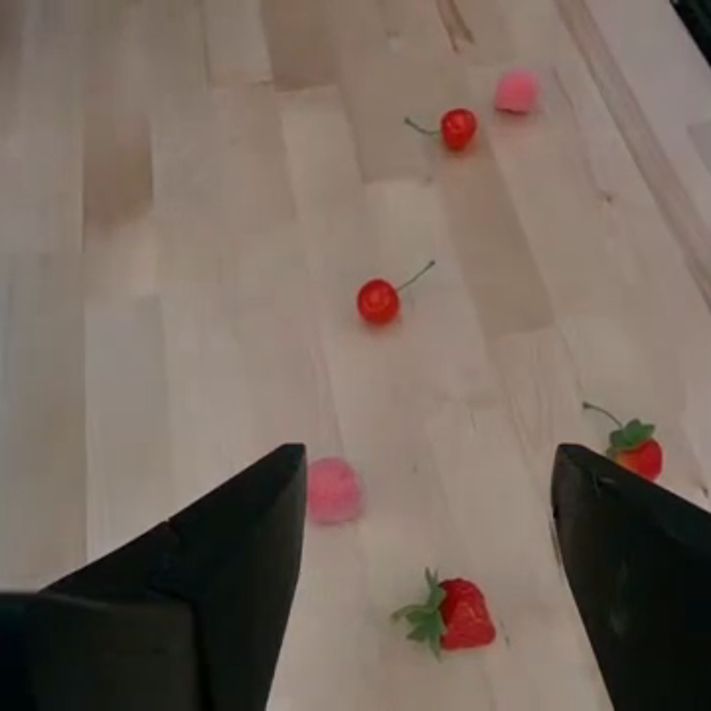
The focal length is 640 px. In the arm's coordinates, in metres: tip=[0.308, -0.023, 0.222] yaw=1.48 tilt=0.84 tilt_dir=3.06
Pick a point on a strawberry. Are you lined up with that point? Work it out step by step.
Strawberry: at (453, 613)
Where the gripper would land if lowered vertically: (406, 624)
Error right in the picture: about 0.021 m
Error up in the picture: about 0.002 m
Picture right, in the arm's axes = (cos(yaw), sin(yaw)) = (cos(1.48), sin(1.48)) = (0.091, 0.996)
Picture up, in the arm's axes = (-sin(yaw), cos(yaw)) = (-0.996, 0.091)
Move = error right * picture right + error up * picture up = 0.021 * (0.091, 0.996) + 0.002 * (-0.996, 0.091) = (0.000, 0.021) m
New position = tip + move = (0.308, -0.023) + (0.000, 0.021) = (0.308, -0.002) m
Length of the move = sqrt(0.000^2 + 0.021^2) = 0.021 m
Lined up (within 0.02 m)? 0.021 >= 0.02, so no
